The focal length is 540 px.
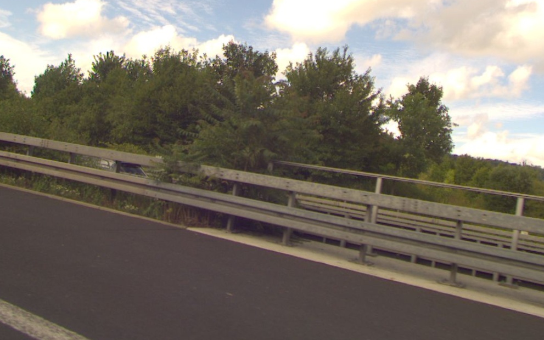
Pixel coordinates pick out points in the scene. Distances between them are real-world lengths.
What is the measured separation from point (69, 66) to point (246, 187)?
4095cm

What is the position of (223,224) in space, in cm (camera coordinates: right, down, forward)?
(-91, 96, 994)

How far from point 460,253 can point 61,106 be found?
132ft

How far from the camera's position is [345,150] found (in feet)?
101

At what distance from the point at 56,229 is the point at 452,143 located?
42415 mm

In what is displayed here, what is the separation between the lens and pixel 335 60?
31.6 m

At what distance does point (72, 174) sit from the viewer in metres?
10.9

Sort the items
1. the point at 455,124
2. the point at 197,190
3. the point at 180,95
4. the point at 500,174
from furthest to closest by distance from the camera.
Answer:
1. the point at 500,174
2. the point at 455,124
3. the point at 180,95
4. the point at 197,190

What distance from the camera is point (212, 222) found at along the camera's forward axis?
9.96m

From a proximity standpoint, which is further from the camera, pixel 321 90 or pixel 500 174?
pixel 500 174

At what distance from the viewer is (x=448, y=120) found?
38165mm

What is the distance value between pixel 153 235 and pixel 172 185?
5.43 ft

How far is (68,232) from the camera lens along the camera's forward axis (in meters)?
7.55

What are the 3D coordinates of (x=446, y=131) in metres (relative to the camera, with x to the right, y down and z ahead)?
(12.56, -2.71, 39.91)

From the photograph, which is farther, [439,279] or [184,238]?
[184,238]

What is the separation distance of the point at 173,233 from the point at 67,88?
37.3 metres

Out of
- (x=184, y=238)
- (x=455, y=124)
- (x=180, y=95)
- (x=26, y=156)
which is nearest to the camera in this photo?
(x=184, y=238)

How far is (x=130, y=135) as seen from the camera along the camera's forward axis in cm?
3955

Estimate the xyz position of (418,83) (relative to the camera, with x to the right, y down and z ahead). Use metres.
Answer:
(12.25, -7.07, 46.31)

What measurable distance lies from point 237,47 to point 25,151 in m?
27.7

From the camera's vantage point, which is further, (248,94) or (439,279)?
(248,94)

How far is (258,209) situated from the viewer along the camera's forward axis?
8996 mm

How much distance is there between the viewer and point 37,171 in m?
11.4
